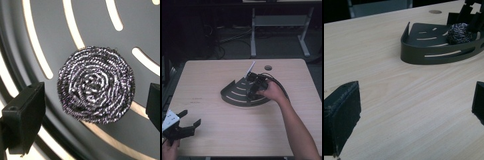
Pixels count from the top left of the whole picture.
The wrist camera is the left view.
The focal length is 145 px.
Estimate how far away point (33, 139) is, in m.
0.080
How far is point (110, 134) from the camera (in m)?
0.143
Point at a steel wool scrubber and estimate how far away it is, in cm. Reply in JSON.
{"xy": [95, 84], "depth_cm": 10.4}
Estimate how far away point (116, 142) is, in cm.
14.3
